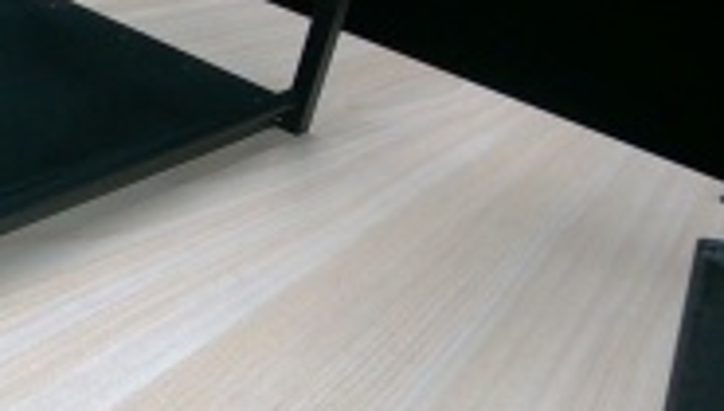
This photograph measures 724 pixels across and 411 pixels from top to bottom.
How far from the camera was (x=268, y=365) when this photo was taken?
0.795 ft

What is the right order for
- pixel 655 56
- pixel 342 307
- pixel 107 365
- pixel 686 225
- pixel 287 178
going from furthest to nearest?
1. pixel 655 56
2. pixel 686 225
3. pixel 287 178
4. pixel 342 307
5. pixel 107 365

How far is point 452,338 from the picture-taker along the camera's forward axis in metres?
0.286

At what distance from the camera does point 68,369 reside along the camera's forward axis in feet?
0.691

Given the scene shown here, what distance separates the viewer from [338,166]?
1.250 ft

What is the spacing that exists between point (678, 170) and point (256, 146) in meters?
0.258

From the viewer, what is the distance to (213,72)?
1.320ft

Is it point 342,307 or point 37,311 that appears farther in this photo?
point 342,307

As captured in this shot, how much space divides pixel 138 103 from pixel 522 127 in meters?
0.241

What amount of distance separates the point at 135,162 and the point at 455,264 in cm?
12.7

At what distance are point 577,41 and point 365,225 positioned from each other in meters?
0.783

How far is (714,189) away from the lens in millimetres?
497

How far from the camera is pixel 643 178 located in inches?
19.16

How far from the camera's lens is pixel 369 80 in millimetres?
498

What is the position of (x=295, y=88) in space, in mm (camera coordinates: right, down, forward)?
(-31, -53, 387)

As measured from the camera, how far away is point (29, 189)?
0.847 ft

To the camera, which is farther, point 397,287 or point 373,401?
point 397,287

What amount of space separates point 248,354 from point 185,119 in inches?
5.27

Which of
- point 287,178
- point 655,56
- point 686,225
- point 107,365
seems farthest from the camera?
point 655,56

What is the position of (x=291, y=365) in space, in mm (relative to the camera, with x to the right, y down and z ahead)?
(-21, 46, 246)

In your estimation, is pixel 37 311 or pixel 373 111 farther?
pixel 373 111

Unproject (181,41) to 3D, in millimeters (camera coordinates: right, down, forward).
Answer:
(-100, -91, 461)

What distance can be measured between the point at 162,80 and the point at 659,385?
0.232 m
